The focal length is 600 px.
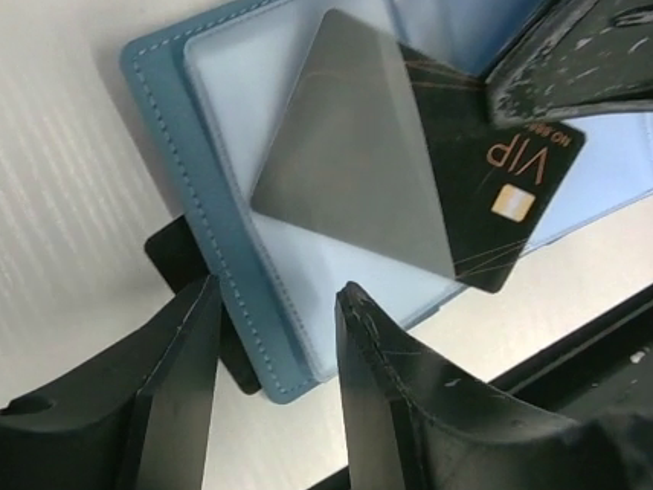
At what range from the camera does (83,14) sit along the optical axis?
0.13 metres

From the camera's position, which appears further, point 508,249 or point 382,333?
point 508,249

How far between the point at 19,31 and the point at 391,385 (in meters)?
0.11

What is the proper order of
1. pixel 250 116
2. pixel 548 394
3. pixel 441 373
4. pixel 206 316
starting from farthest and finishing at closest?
pixel 548 394, pixel 250 116, pixel 206 316, pixel 441 373

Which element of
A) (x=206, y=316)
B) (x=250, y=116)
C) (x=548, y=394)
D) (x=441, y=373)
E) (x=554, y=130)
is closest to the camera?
(x=441, y=373)

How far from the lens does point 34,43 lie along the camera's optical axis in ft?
0.42

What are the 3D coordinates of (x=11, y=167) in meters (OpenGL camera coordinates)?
(-0.072, 0.018, -0.129)

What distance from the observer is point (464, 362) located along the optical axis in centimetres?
20.0

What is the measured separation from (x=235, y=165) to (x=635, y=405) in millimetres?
183

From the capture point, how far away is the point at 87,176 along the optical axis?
0.451 ft

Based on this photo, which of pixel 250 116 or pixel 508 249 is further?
pixel 508 249

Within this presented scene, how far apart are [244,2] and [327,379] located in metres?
0.11

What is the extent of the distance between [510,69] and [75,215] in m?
0.12

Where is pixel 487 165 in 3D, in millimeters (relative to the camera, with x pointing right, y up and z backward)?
(46, 23, -176)

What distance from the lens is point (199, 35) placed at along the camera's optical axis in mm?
141

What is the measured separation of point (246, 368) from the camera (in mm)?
165

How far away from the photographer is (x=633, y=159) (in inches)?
8.47

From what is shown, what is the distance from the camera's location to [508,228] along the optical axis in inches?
7.30

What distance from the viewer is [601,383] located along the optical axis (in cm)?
22.9

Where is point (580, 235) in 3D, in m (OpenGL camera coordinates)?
(0.087, 0.003, -0.214)

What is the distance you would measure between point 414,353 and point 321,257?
7.1 centimetres

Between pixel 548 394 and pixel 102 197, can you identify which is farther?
pixel 548 394

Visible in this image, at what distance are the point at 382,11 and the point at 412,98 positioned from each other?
25 mm
